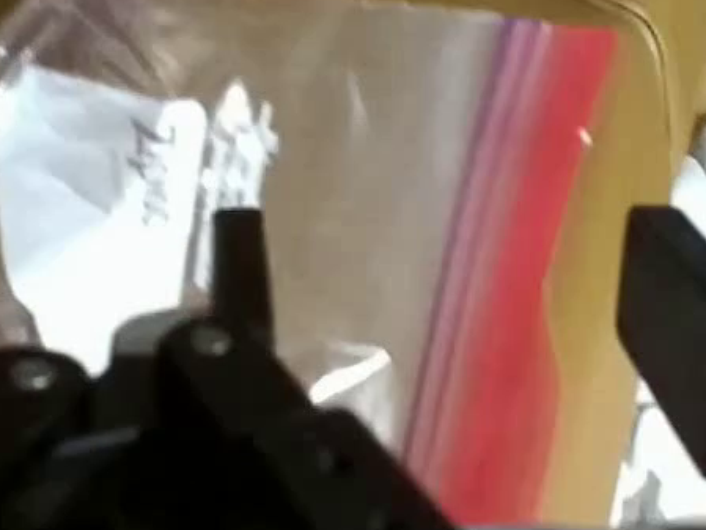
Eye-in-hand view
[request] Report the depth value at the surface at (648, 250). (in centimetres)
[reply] 16.8 cm.
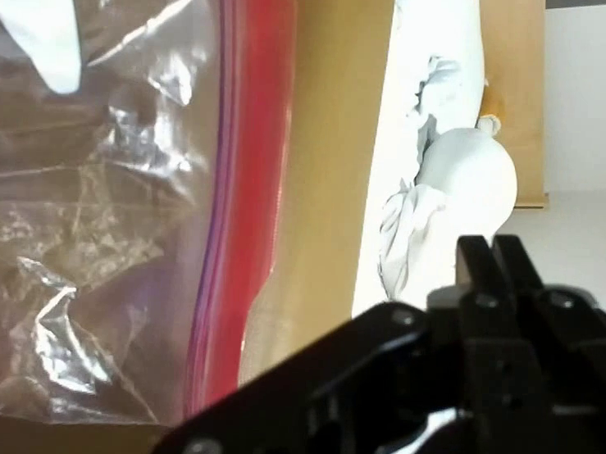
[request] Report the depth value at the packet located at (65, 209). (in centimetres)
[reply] 28.9 cm.
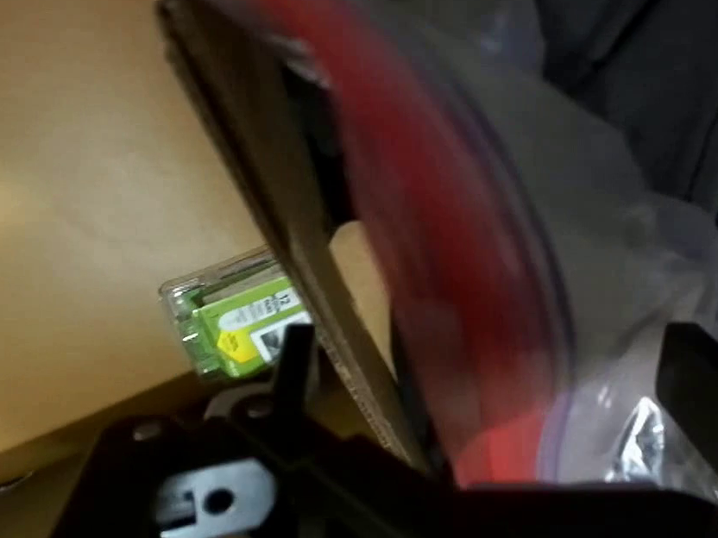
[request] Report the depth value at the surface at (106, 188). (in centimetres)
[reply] 41.2 cm.
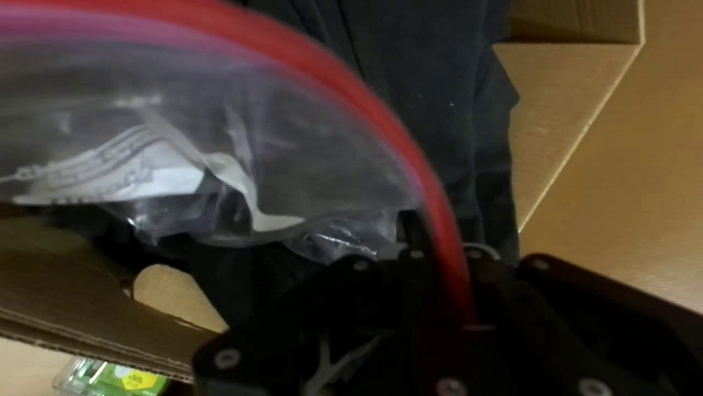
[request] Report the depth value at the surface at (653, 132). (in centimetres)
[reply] 32.9 cm.
